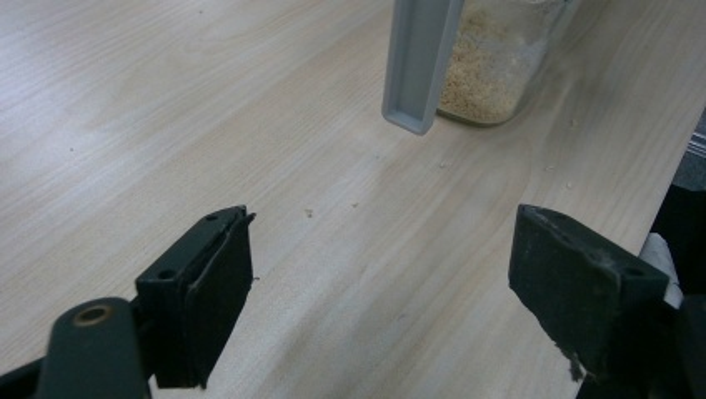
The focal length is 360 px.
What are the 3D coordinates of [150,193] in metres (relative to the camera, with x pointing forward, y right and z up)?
(0.164, -0.092, 0.003)

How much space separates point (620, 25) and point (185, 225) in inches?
11.36

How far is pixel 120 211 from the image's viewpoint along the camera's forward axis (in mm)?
159

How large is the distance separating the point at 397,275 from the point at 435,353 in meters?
0.031

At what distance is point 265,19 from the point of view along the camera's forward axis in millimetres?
243

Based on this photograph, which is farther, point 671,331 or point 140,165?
point 140,165

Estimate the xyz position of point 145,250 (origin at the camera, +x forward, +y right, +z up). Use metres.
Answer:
(0.149, -0.086, -0.021)

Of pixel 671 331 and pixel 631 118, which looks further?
pixel 631 118

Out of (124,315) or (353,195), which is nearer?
(124,315)

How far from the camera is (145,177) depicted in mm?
170

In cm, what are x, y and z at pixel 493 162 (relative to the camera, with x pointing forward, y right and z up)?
(17.3, 6.7, 1.8)

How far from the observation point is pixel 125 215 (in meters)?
0.158

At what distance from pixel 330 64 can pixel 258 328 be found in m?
0.155

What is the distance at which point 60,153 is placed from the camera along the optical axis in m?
0.177

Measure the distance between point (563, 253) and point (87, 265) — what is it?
16.8 centimetres

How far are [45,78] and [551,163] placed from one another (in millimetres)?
282

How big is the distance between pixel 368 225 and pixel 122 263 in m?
0.102

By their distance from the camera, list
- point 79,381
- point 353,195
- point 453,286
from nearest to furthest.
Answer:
1. point 79,381
2. point 453,286
3. point 353,195

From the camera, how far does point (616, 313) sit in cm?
6.3

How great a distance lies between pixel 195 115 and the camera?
0.629 feet

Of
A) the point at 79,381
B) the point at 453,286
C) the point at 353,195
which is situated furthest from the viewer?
the point at 353,195

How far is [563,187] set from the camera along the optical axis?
0.165 meters

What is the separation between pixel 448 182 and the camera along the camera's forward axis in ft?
0.548
